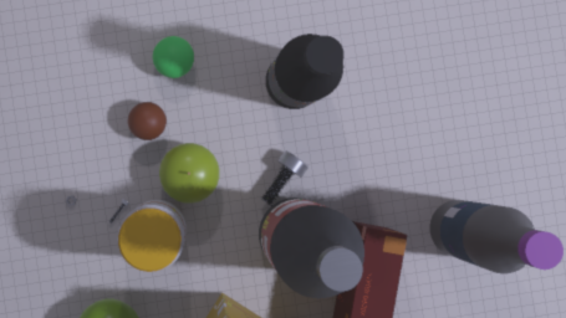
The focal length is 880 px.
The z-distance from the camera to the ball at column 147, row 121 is 86.7 cm.
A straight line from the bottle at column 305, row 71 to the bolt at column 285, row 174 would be 19.6 cm long.
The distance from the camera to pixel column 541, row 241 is 70.7 cm.
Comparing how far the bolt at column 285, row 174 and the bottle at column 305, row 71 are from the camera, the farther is the bolt.
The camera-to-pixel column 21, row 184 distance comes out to 89.4 cm.
